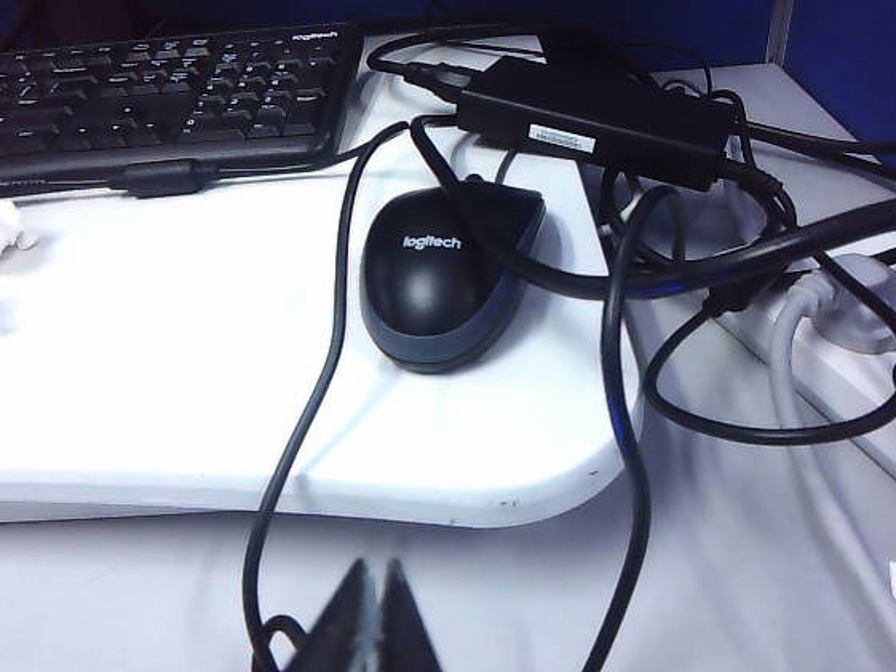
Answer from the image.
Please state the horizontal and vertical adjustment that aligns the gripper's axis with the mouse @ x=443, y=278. right by 0.2 inches and down by 1.5 inches
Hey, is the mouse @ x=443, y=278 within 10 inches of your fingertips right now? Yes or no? yes
